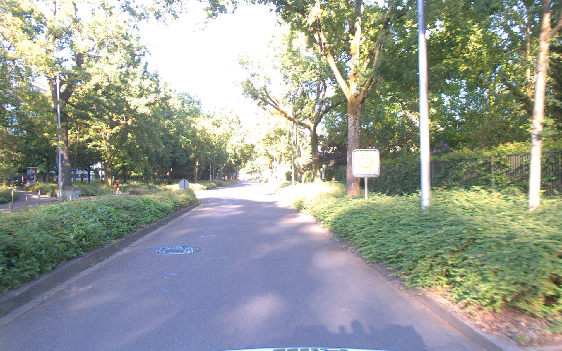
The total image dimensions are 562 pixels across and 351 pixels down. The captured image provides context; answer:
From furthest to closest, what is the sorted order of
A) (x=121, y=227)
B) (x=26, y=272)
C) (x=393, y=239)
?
(x=121, y=227)
(x=393, y=239)
(x=26, y=272)

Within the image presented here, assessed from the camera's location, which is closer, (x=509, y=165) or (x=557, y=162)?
(x=557, y=162)

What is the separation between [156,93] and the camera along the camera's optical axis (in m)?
41.7

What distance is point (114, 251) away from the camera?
9272 millimetres

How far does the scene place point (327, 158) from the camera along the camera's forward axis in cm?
4635

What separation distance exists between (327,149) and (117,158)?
2401cm

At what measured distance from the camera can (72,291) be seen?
633cm

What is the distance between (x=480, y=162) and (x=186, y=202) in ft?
41.2

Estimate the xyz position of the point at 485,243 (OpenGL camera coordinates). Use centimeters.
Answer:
(228, -77, -539)

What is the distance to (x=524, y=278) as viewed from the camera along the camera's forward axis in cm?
458

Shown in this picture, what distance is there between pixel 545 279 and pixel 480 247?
37.8 inches

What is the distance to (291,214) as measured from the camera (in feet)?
65.4

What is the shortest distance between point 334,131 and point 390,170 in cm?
1669

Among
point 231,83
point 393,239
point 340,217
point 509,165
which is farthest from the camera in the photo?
point 231,83

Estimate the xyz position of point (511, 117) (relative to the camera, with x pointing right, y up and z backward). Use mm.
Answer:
(9854, 2297, -20604)

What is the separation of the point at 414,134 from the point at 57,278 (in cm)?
2894

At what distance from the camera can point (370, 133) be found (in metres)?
33.7

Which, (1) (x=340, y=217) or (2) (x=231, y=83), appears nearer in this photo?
(1) (x=340, y=217)

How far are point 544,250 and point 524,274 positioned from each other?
0.30m

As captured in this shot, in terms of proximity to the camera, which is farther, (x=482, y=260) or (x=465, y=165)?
(x=465, y=165)

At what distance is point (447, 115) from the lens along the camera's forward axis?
31.6 meters

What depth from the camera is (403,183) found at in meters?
24.0

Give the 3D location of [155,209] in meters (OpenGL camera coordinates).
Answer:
(-3.98, -1.08, -14.49)
